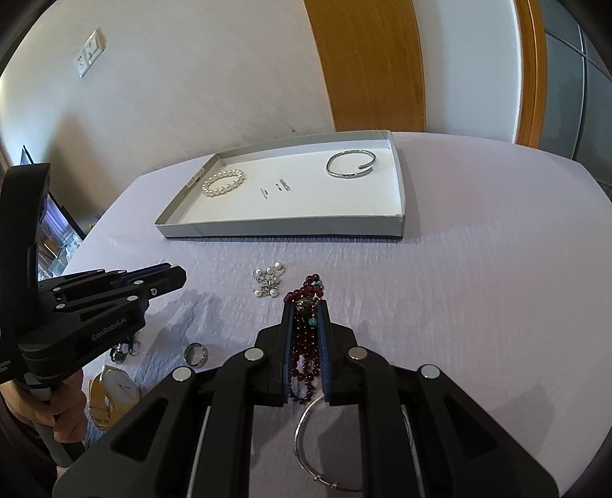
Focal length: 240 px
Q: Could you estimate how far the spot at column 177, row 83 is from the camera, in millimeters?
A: Estimated at 357 mm.
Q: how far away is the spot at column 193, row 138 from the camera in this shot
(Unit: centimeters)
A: Somewhere near 46.9 cm.
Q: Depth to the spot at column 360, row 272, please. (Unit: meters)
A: 0.185 m from the camera.
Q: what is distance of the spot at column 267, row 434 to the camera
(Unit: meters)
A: Roughly 0.118 m from the viewpoint.
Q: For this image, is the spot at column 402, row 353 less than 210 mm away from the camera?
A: yes
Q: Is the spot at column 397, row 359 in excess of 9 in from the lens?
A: no
